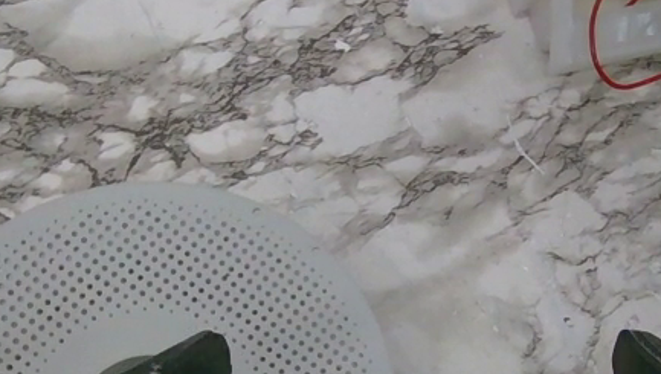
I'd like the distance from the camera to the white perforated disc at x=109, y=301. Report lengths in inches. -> around 11.2 inches
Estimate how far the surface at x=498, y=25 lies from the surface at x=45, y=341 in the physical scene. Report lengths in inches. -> around 11.2 inches
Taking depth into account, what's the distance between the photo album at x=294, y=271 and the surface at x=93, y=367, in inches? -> I can't spot any photo album.
